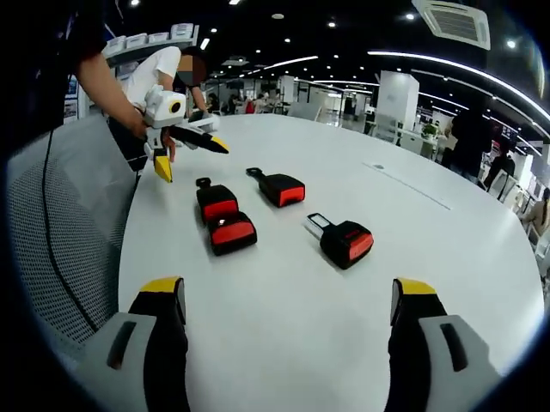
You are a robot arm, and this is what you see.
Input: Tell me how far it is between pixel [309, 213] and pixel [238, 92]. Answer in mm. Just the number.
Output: 6476
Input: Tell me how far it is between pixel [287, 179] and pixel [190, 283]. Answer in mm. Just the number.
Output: 214
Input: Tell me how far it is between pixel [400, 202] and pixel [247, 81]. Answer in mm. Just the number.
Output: 6802
